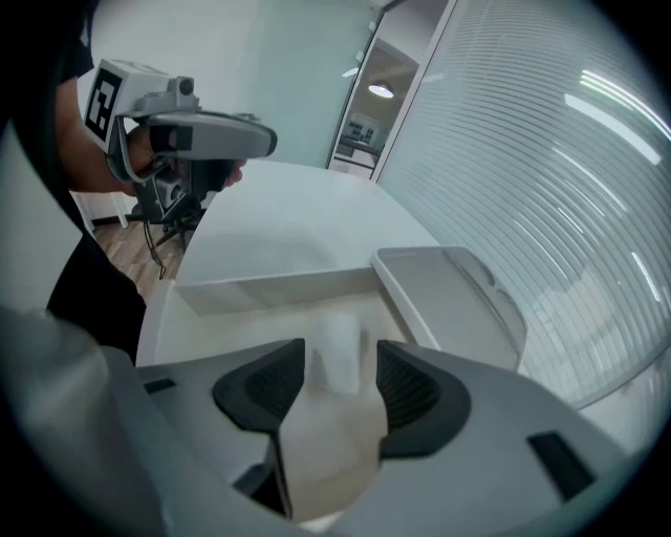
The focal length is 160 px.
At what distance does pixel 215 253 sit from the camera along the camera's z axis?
19.7 cm

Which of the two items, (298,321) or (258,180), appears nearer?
(298,321)

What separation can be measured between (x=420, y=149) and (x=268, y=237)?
2.132 ft

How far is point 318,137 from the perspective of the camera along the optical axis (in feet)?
4.043

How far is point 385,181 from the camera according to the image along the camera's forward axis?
27.95 inches

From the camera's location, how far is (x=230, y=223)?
0.803 ft

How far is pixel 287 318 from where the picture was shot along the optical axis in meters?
0.176

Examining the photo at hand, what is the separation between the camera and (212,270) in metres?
0.179

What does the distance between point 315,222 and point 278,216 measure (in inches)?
2.98

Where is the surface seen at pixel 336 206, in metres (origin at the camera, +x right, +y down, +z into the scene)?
(-0.007, -0.151, 0.404)

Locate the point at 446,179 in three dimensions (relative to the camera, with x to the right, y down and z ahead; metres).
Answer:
(0.362, -0.282, 0.438)

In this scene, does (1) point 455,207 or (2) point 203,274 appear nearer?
(2) point 203,274

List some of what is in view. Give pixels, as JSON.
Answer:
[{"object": "box wall", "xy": [273, 285]}, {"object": "lid", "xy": [452, 294]}]

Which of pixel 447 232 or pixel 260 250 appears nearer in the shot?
pixel 260 250

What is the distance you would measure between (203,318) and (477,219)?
62.6 cm

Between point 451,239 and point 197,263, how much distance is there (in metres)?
0.629

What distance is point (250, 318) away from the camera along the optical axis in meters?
0.161

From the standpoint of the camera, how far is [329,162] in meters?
1.419
